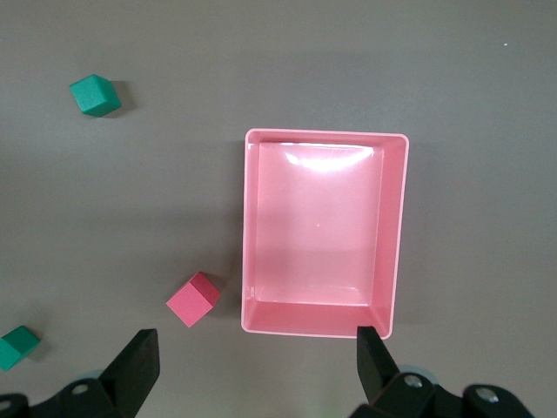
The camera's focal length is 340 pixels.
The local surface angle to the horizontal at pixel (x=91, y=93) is 1°.
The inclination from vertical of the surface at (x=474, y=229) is 90°.
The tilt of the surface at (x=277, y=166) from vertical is 89°.
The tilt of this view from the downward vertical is 9°.
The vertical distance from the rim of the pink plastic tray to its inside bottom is 94 mm.
